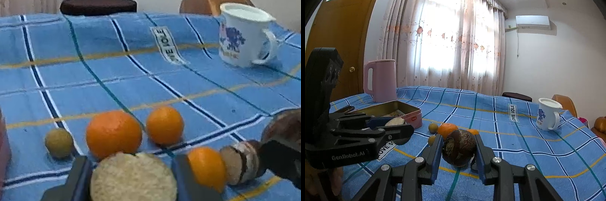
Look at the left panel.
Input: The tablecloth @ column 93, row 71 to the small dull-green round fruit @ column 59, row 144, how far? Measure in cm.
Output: Approximately 19.1 cm.
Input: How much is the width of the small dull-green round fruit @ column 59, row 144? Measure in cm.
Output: Approximately 2.4 cm.
